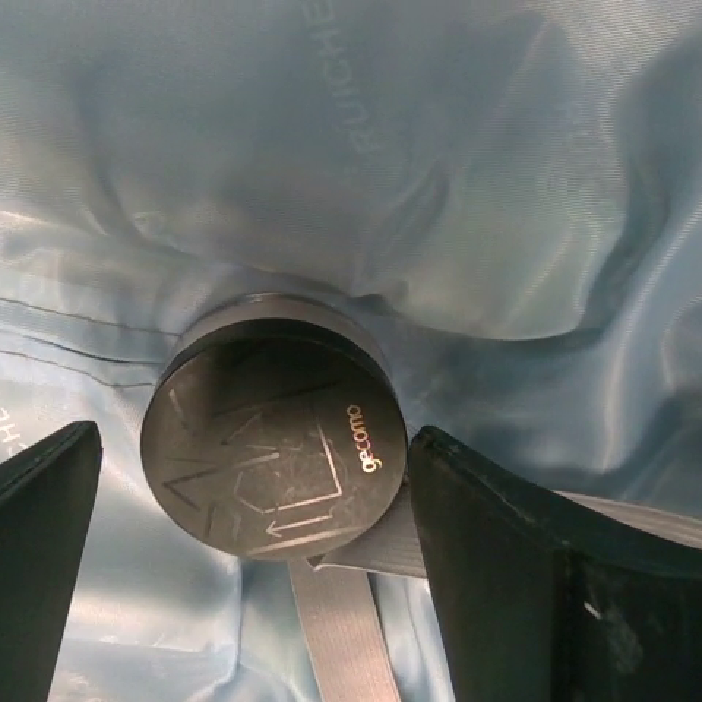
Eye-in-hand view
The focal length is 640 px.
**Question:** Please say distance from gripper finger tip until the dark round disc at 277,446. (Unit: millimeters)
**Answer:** 9 millimeters

